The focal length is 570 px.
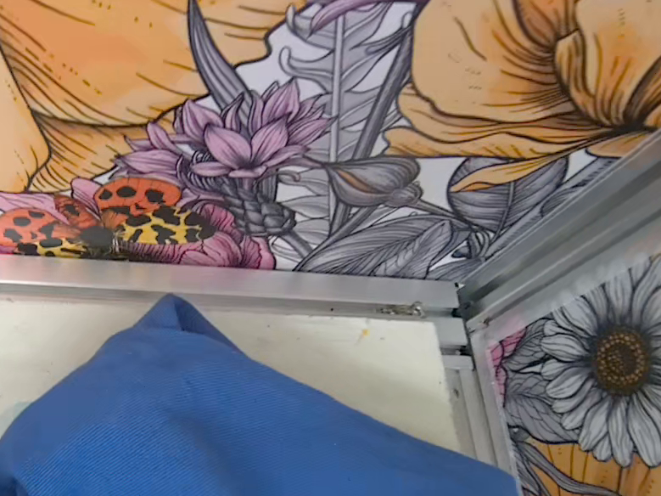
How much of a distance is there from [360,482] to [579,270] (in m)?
0.24

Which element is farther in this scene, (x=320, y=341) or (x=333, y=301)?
(x=333, y=301)

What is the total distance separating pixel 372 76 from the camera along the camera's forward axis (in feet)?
1.05

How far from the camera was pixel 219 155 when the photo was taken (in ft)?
1.11

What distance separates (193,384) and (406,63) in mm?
177

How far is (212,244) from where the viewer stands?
41.8 centimetres

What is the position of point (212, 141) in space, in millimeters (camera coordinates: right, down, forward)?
(-67, -55, 330)

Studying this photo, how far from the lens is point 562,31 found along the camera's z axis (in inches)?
12.86

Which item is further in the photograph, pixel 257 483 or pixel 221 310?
pixel 221 310

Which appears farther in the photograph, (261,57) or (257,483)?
(261,57)

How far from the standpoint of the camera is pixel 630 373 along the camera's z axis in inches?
17.16

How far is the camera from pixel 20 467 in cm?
22.6

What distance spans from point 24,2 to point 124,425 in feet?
0.58

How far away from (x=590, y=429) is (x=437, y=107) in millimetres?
242

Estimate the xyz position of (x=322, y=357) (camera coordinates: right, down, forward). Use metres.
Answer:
(-0.006, 0.073, 0.417)

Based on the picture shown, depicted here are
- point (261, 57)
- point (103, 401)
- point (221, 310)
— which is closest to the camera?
point (103, 401)

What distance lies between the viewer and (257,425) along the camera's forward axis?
0.915 ft

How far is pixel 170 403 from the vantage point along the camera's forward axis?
25.4 cm

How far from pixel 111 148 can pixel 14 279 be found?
12.1 cm

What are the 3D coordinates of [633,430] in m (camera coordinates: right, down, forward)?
(0.180, 0.112, 0.428)

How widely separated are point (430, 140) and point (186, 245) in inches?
6.49

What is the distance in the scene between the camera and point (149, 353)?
0.27 meters

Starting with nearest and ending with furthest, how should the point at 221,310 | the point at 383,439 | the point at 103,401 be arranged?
the point at 103,401 < the point at 383,439 < the point at 221,310
